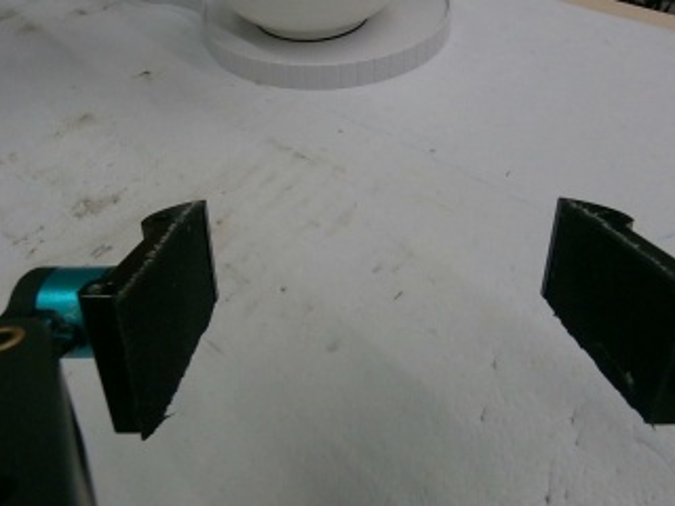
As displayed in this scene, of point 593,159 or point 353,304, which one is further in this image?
point 593,159

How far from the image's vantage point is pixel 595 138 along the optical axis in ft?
0.749

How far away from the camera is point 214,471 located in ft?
0.451

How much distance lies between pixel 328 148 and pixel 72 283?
0.546 ft

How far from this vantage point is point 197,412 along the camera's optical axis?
14.9 cm

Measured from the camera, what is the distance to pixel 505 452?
13.7 cm

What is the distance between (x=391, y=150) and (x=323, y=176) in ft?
0.124

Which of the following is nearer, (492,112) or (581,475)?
(581,475)

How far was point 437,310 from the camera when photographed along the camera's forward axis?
17.0cm

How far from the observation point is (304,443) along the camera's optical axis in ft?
0.465

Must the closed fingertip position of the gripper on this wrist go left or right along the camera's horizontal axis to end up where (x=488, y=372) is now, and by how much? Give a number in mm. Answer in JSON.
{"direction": "right", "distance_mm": 41}

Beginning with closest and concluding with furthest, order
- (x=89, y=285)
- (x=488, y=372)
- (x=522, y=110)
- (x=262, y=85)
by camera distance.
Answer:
(x=89, y=285) → (x=488, y=372) → (x=522, y=110) → (x=262, y=85)

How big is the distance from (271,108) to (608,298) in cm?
21.0

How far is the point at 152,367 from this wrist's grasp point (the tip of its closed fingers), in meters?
0.055

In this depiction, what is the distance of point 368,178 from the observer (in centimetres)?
21.7

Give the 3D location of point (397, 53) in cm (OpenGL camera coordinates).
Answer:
(3.5, 11.6, -26.5)

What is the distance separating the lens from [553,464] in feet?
0.442

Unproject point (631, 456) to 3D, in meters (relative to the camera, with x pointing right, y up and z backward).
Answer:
(0.088, -0.061, -0.135)

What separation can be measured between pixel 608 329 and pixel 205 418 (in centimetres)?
11.9

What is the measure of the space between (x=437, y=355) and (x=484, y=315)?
0.081 ft

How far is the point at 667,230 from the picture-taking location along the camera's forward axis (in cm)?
18.9

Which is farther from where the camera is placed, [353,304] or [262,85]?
[262,85]

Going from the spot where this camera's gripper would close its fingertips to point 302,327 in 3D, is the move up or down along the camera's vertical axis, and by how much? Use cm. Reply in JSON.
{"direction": "down", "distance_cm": 2.1}

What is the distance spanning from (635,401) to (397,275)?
10.5cm

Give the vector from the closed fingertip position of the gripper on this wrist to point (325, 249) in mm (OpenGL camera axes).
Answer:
(-15, 8, -78)

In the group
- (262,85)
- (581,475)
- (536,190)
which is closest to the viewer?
(581,475)

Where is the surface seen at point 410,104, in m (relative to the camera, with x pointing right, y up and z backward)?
(0.040, 0.082, -0.253)
